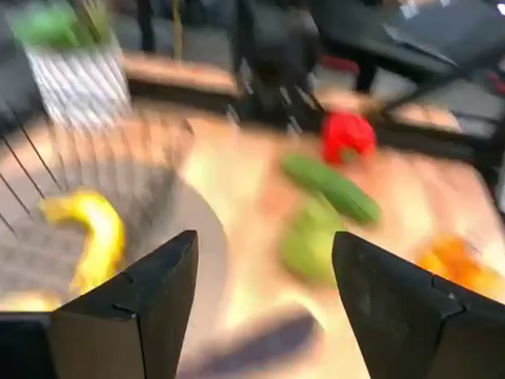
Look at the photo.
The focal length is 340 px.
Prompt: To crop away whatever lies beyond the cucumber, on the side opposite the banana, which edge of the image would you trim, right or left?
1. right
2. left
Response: 1. right

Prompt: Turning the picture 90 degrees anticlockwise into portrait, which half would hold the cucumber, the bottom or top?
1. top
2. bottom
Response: 1. top

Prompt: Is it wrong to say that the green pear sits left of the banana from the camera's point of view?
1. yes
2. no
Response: 1. yes

